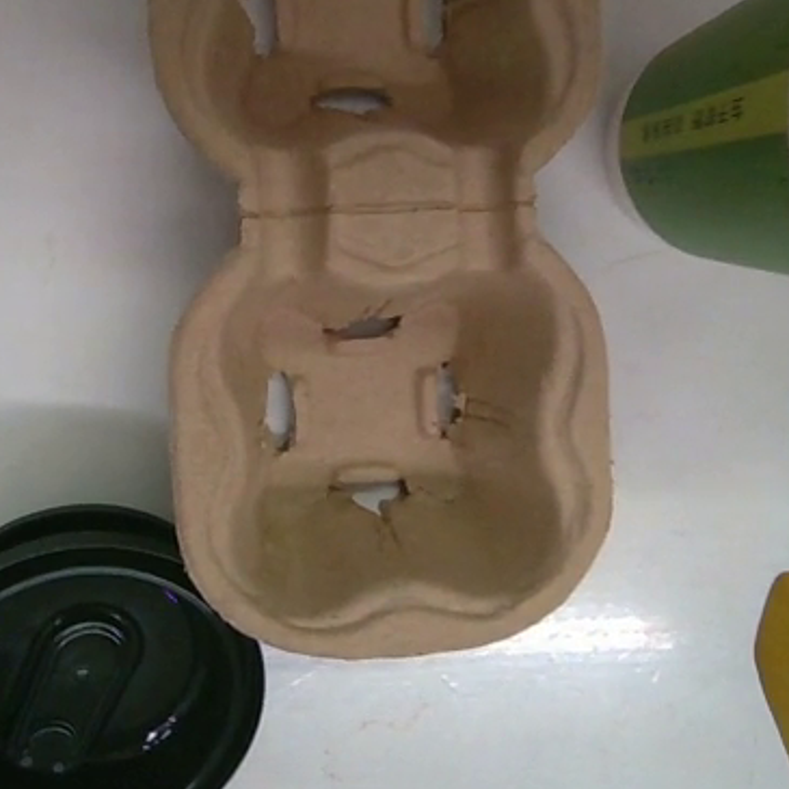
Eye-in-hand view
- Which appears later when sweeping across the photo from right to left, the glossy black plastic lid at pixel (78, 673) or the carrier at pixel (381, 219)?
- the glossy black plastic lid
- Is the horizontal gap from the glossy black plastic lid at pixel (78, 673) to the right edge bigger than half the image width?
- yes
